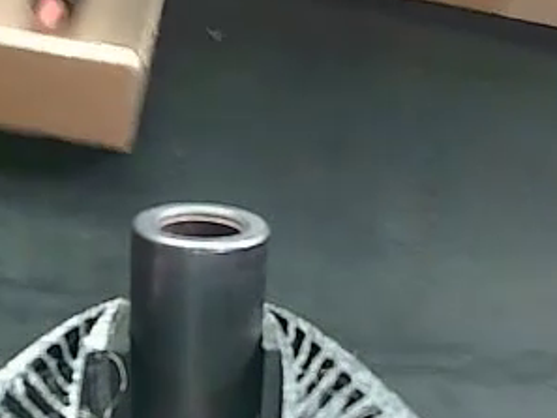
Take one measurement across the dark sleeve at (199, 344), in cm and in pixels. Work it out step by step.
Physical size ~ 1.9 cm
Edge pixels: (130, 338), (265, 351)
Size in pixels = sqrt((265 - 130)**2 + (351 - 338)**2) = 136 px
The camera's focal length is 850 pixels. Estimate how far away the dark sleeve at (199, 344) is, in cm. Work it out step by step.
Distance = focal length * physical size / size in pixels = 850 * 1.9 / 136 = 11.9 cm
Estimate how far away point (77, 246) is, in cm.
28.4
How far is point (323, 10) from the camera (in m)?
0.398
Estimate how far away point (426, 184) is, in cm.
33.1
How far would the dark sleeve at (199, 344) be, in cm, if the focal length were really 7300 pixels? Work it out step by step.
Distance = focal length * physical size / size in pixels = 7300 * 1.9 / 136 = 102.0 cm
